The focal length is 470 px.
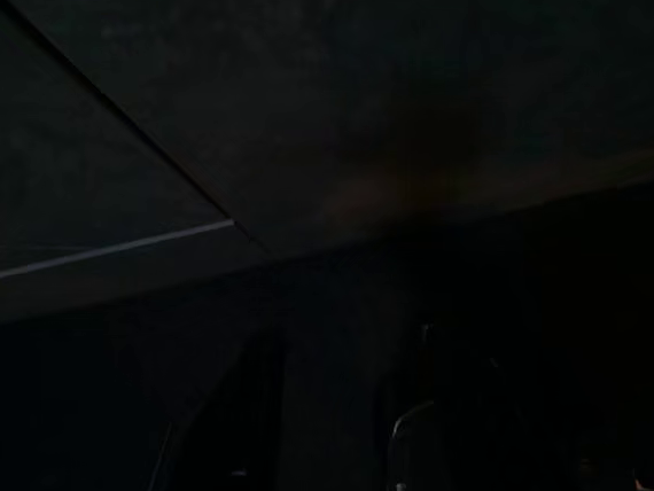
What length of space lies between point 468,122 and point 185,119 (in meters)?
0.137

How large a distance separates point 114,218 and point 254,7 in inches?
7.16

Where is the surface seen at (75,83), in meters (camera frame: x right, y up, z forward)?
(-0.076, 0.049, 0.140)

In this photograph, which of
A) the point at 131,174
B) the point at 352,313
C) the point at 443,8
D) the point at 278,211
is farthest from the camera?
the point at 352,313

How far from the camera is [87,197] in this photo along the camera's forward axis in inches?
8.98

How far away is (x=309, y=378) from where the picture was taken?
581 millimetres

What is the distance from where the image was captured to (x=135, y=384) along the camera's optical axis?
0.614 meters

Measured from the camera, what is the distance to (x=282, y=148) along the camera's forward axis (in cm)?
21.7

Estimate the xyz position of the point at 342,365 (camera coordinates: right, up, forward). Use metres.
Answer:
(0.020, -0.150, 0.579)

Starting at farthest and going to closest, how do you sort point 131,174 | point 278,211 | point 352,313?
1. point 352,313
2. point 278,211
3. point 131,174

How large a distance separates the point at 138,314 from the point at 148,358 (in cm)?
6.0

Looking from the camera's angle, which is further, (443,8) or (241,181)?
(241,181)

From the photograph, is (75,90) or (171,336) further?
(171,336)

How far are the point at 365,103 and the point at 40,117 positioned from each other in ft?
0.382

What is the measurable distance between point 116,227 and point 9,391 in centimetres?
50.6

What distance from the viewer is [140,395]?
0.612 m

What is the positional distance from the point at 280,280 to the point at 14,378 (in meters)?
0.397

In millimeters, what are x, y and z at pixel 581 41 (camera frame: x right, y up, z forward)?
(96, 77, 176)

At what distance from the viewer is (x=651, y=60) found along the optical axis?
20.5 centimetres

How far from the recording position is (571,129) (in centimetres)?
27.8

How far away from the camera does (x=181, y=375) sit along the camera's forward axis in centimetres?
60.9

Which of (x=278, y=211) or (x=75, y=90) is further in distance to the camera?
(x=278, y=211)

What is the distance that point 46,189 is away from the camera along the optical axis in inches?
8.17
